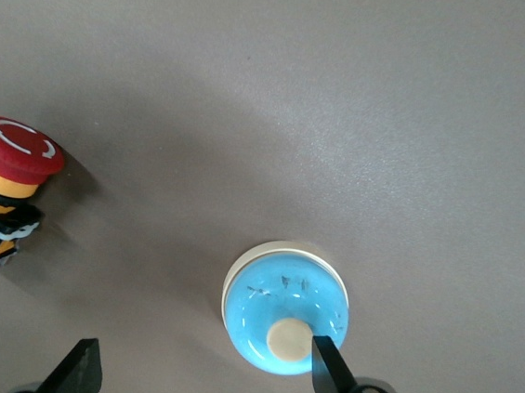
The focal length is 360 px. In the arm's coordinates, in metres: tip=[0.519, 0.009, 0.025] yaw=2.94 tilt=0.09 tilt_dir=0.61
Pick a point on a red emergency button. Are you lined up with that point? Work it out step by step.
Red emergency button: pixel (14, 150)
Where the gripper would land: (212, 312)
Gap right in the image: about -0.078 m
Gap up in the image: about 0.088 m
Image right, in the arm's axes = (cos(yaw), sin(yaw)) = (cos(2.94), sin(2.94)) = (-0.980, 0.200)
Image up, in the arm's axes = (-sin(yaw), cos(yaw)) = (-0.200, -0.980)
Move = gap right * image right + gap up * image up = -0.078 * (-0.980, 0.200) + 0.088 * (-0.200, -0.980) = (0.059, -0.102) m
Target = tip + move = (0.519, 0.009) + (0.059, -0.102) = (0.578, -0.093) m
Length of the move = sqrt(0.059^2 + (-0.102)^2) = 0.118 m
Lined up (within 0.02 m)? 0.118 >= 0.02, so no
